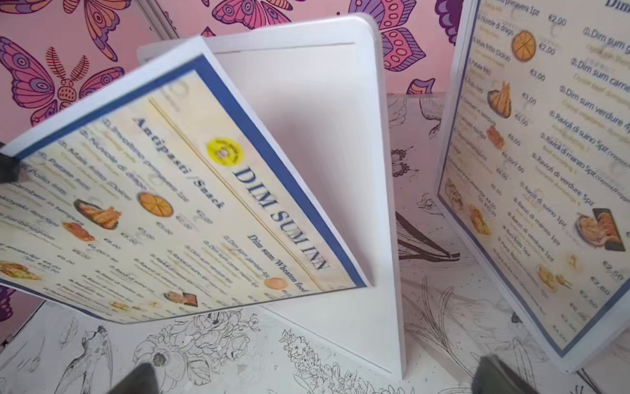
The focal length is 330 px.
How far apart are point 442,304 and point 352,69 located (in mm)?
276

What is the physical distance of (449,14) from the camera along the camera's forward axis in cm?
49.6

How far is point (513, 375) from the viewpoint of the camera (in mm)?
84

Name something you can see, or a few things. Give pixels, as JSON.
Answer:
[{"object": "rack", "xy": [313, 161]}]

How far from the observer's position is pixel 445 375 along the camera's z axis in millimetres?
316

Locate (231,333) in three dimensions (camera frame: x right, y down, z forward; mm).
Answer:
(-108, 164, 427)

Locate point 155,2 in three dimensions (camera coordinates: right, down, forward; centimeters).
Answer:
(-37.0, -42.2, 76.0)

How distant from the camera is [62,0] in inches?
25.26

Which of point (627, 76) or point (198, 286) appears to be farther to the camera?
point (198, 286)

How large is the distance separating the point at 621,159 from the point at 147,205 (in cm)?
28.6

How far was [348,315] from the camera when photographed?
314 mm

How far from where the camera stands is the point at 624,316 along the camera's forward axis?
0.716ft

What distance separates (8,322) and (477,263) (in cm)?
83.6

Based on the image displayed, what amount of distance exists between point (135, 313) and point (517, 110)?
368 millimetres

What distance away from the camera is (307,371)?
0.363 metres

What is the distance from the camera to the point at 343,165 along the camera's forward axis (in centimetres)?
22.0

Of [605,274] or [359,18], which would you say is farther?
[605,274]

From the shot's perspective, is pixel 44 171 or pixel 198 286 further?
pixel 198 286
